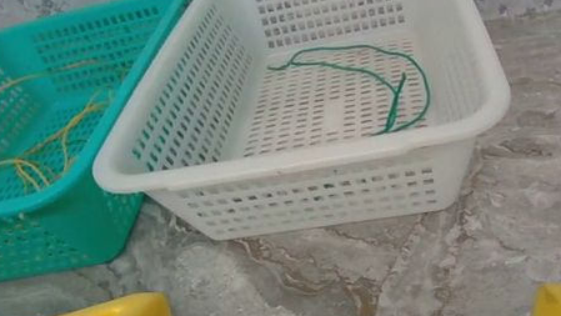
**Would turning the camera right swing it away from or toward the teal basket seen at 16,230?
[A] toward [B] away from**
[B] away from

**Say someone nudges the teal basket seen at 16,230 straight toward the middle of the picture. Would it slide left or right?
[A] left [B] right**
[B] right

